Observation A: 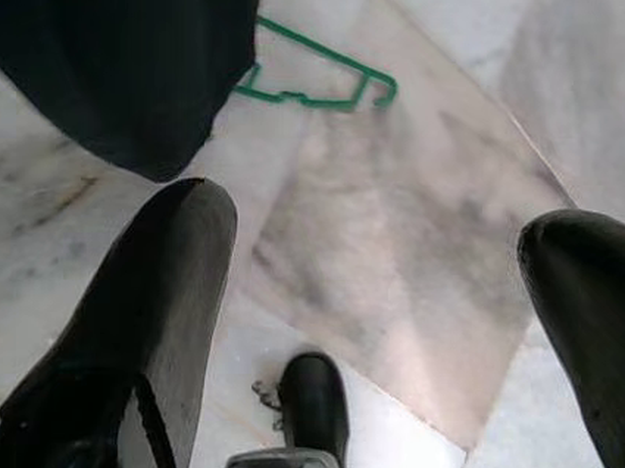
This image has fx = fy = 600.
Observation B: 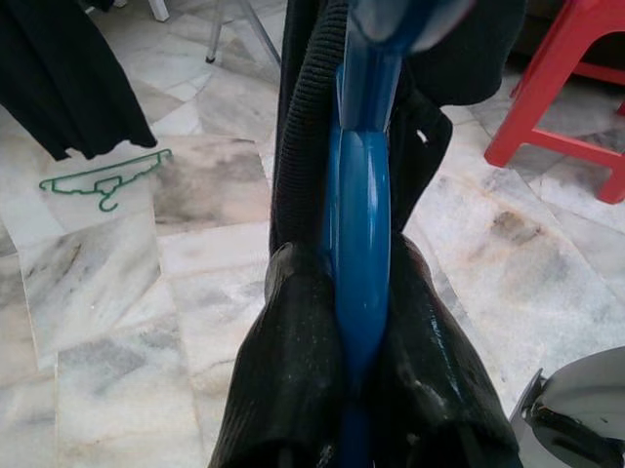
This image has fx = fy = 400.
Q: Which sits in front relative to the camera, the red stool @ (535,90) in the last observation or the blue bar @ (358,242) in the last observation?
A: the blue bar
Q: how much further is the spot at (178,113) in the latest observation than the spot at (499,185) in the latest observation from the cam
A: 17cm
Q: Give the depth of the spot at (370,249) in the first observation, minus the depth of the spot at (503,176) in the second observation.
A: -41cm
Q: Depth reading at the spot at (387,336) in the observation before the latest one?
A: 65cm
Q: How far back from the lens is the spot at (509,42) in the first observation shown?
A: 68cm
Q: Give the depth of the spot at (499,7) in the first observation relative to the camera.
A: 68cm
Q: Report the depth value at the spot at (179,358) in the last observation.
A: 82cm
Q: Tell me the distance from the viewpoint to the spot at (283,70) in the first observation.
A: 67cm
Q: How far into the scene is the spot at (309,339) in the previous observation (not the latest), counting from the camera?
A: 64cm
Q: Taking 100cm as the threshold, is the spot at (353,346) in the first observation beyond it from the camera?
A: no
